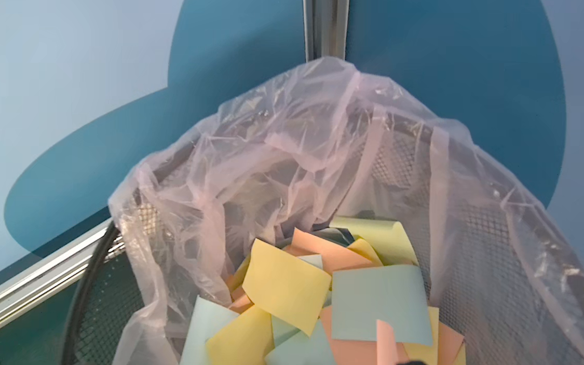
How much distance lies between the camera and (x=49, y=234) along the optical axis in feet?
1.230

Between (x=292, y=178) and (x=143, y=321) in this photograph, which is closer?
(x=143, y=321)

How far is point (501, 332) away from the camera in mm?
200

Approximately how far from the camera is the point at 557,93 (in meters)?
0.235

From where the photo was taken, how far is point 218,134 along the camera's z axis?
0.577ft

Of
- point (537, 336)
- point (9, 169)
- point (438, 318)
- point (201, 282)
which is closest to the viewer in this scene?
point (537, 336)

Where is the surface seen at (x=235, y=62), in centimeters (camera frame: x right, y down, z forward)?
(-6.1, -11.5, 36.0)

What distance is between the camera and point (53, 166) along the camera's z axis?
12.55 inches

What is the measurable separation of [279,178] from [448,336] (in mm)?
154

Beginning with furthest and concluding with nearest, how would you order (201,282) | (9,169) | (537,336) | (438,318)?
(9,169) → (438,318) → (201,282) → (537,336)

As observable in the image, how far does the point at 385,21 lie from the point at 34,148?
0.332 m

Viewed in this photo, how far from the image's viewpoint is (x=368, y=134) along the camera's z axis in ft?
0.639

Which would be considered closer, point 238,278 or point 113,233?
point 113,233

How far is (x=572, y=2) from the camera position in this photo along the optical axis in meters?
0.203

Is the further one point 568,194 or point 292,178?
point 568,194

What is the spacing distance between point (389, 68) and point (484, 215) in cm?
19.7

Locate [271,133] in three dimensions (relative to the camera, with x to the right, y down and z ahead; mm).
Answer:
(-12, -23, 180)

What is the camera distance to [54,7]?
0.230 metres

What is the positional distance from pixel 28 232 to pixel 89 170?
0.106m

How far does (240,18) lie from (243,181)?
19.5 cm

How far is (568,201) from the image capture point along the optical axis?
26.9cm

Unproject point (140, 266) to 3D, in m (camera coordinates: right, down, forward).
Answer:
(-0.084, 0.043, 0.181)

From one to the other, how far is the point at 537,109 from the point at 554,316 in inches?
5.48
